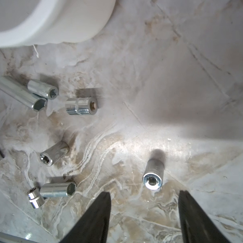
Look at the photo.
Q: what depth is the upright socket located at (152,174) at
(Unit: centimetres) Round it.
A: Approx. 13 cm.
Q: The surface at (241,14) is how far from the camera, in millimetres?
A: Approx. 80 mm.
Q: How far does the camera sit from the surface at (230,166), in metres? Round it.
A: Approx. 0.11 m.
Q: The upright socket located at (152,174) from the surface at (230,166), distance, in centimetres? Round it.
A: Approx. 7 cm.
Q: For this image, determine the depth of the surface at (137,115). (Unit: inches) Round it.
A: Approx. 5 in.
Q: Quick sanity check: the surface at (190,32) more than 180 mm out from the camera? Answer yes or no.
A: No.
